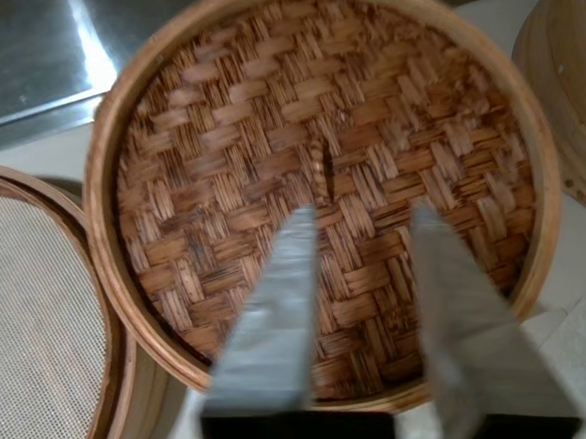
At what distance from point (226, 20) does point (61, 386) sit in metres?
0.28

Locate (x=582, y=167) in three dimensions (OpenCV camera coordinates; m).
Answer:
(0.215, -0.039, 0.271)

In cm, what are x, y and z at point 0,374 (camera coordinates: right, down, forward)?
(-20.6, 11.0, 29.7)

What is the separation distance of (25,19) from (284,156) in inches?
12.95

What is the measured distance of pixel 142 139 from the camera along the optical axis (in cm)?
24.7

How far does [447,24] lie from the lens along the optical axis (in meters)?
0.24

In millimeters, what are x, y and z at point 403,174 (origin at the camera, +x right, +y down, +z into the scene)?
(65, -27, 224)

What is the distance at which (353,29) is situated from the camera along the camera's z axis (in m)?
0.25

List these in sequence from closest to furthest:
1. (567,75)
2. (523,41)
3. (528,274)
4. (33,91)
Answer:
(528,274), (567,75), (523,41), (33,91)

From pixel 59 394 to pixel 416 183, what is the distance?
0.29 meters

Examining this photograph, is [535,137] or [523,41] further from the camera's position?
[523,41]

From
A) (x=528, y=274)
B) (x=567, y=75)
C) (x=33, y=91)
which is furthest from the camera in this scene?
(x=33, y=91)

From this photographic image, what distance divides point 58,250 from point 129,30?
0.699ft

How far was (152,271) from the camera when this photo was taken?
0.760 feet

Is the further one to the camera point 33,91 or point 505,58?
point 33,91

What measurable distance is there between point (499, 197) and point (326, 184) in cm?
10.3

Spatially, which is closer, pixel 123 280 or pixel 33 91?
pixel 123 280

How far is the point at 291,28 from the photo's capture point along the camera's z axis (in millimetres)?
251

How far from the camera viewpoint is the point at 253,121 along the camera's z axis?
23.9cm

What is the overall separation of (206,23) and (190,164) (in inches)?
3.69

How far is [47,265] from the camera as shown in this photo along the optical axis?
309mm

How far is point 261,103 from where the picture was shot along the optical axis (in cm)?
24.1

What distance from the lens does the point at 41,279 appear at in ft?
1.01
